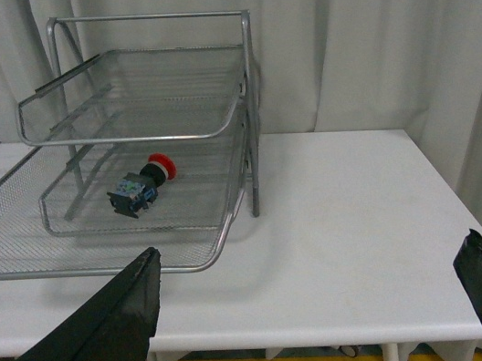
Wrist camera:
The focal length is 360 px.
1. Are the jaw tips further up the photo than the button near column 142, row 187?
No.
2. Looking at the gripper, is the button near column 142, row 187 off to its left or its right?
That's left.
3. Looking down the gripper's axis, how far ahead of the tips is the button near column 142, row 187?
The button near column 142, row 187 is 0.349 m ahead.
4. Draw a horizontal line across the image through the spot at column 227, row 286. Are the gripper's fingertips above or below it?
In the image, the gripper's fingertips are above the spot at column 227, row 286.
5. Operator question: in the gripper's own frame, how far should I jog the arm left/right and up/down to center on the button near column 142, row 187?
It's 0.180 m left and 0.208 m down in the gripper's frame.
